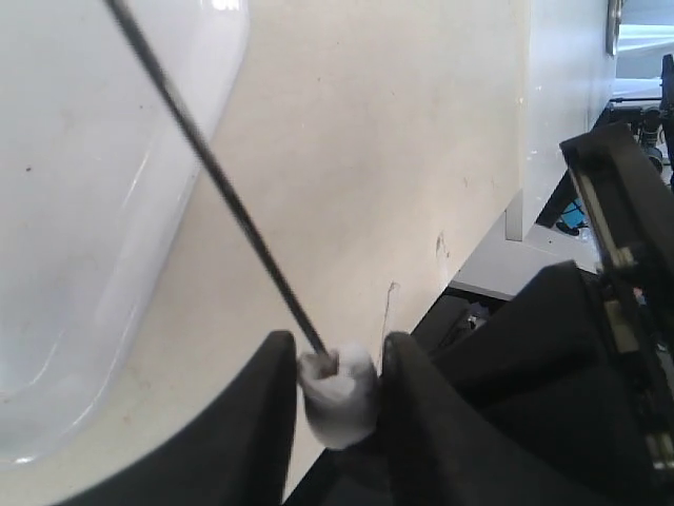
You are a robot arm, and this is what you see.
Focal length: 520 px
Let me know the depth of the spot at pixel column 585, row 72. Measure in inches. The camera is 49.1 inches from the spot at pixel column 585, row 72.
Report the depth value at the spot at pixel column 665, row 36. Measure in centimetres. 320.0 centimetres.
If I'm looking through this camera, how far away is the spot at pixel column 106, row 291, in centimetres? The spot at pixel column 106, row 291 sits about 17.5 centimetres away.
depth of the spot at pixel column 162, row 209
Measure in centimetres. Roughly 19.2 centimetres from the viewpoint.
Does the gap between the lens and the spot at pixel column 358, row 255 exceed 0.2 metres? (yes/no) yes
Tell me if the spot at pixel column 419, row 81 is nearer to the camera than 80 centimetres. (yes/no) yes
